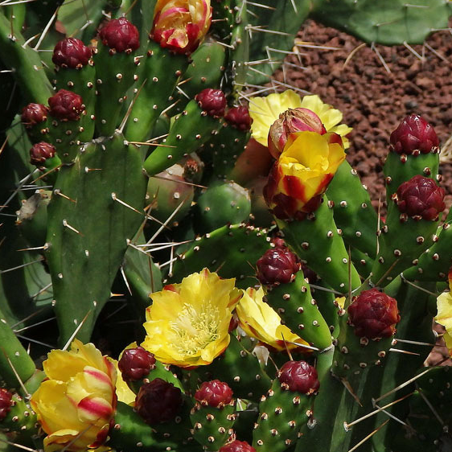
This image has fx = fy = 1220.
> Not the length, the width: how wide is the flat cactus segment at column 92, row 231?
3.6 cm
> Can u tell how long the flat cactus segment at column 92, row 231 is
9.1 cm
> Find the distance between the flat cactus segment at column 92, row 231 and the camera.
53.3 cm
